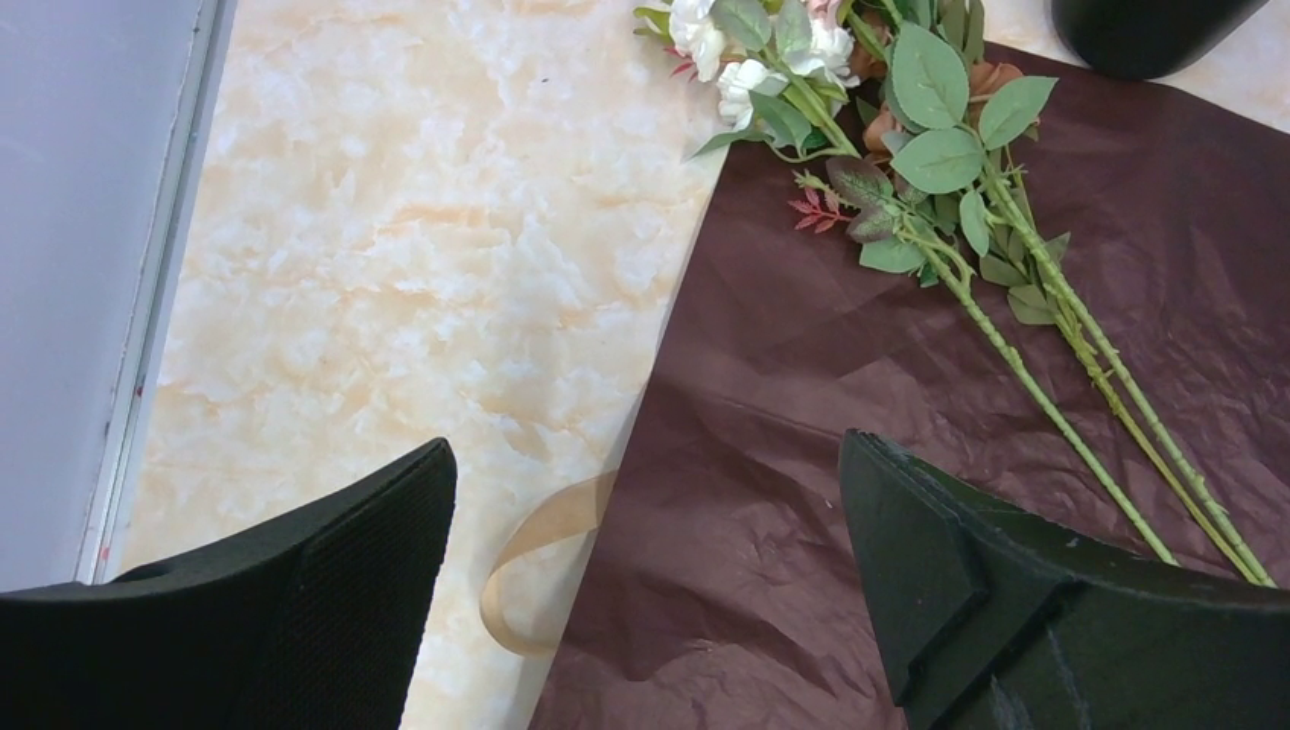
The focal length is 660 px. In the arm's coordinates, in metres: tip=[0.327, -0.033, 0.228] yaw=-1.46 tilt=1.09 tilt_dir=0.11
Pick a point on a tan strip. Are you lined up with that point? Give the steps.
Tan strip: pixel (566, 516)
Spot straight below the gripper: (653, 486)
Error right in the image ≈ -0.046 m
Error up in the image ≈ -0.015 m
Image right, in the arm's axes = (cos(yaw), sin(yaw)) = (cos(-1.46), sin(-1.46)) = (0.111, -0.994)
Image up, in the arm's axes = (-sin(yaw), cos(yaw)) = (0.994, 0.111)
Move = error right × image right + error up × image up = -0.046 × (0.111, -0.994) + (-0.015) × (0.994, 0.111) = (-0.020, 0.044) m
Target = tip + move = (0.327, -0.033) + (-0.020, 0.044) = (0.307, 0.011) m
Distance to move = √((-0.020)² + 0.044²) = 0.048 m
Lined up (within 0.02 m)? 0.048 ≥ 0.02, so no
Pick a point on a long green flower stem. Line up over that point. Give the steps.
Long green flower stem: pixel (997, 189)
Spot straight below the gripper: (653, 486)
Error right in the image ≈ 0.176 m
Error up in the image ≈ 0.150 m
Image right, in the arm's axes = (cos(yaw), sin(yaw)) = (cos(-1.46), sin(-1.46)) = (0.111, -0.994)
Image up, in the arm's axes = (-sin(yaw), cos(yaw)) = (0.994, 0.111)
Move = error right × image right + error up × image up = 0.176 × (0.111, -0.994) + 0.150 × (0.994, 0.111) = (0.169, -0.158) m
Target = tip + move = (0.327, -0.033) + (0.169, -0.158) = (0.496, -0.191) m
Distance to move = √(0.169² + (-0.158)²) = 0.231 m
Lined up before moving (within 0.02 m)? 0.231 ≥ 0.02, so no
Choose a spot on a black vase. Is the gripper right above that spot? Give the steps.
Black vase: pixel (1140, 38)
Spot straight below the gripper: (653, 486)
Error right in the image ≈ 0.271 m
Error up in the image ≈ 0.248 m
Image right, in the arm's axes = (cos(yaw), sin(yaw)) = (cos(-1.46), sin(-1.46)) = (0.111, -0.994)
Image up, in the arm's axes = (-sin(yaw), cos(yaw)) = (0.994, 0.111)
Move = error right × image right + error up × image up = 0.271 × (0.111, -0.994) + 0.248 × (0.994, 0.111) = (0.277, -0.242) m
Target = tip + move = (0.327, -0.033) + (0.277, -0.242) = (0.604, -0.275) m
Distance to move = √(0.277² + (-0.242)²) = 0.368 m
Lined up (within 0.02 m)? 0.368 ≥ 0.02, so no
